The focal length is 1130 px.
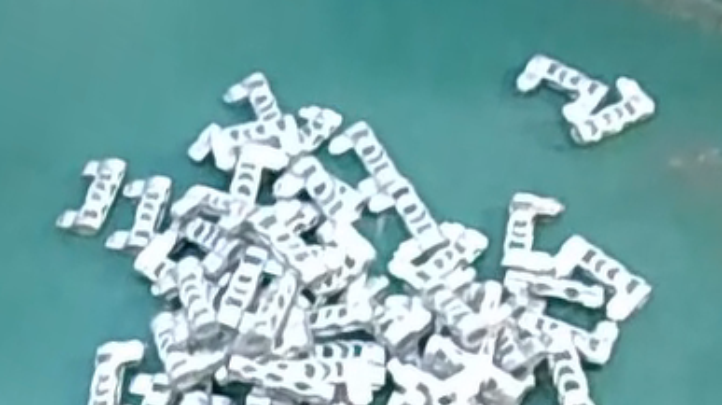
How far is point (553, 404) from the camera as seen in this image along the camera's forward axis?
327 mm

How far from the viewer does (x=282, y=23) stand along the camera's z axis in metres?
0.441

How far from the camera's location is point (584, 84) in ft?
1.329

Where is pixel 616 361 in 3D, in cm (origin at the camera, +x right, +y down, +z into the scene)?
(7.6, 4.7, 33.9)

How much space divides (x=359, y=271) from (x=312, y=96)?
0.085 m

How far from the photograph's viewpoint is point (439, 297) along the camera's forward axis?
0.339 m

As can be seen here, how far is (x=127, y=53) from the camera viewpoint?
0.432 metres

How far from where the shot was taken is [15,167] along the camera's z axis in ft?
1.296

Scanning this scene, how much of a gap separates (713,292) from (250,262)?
0.471 feet

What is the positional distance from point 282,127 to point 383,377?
0.104 meters

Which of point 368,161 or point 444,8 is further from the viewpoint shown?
point 444,8

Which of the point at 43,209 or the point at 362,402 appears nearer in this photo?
the point at 362,402

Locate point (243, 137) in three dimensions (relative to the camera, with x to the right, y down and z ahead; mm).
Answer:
(-40, -22, 385)

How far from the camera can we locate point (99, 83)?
422mm

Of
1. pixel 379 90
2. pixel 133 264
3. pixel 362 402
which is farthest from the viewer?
pixel 379 90

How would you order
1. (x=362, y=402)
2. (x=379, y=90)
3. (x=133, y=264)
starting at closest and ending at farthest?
1. (x=362, y=402)
2. (x=133, y=264)
3. (x=379, y=90)

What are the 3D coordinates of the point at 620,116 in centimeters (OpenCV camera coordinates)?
(8.9, -2.9, 39.8)

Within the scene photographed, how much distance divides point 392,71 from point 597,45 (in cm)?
7.6

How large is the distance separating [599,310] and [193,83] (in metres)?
0.173

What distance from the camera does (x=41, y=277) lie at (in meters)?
0.365

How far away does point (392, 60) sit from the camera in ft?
1.392

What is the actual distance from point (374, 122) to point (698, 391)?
0.141 meters

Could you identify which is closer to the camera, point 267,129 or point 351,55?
point 267,129
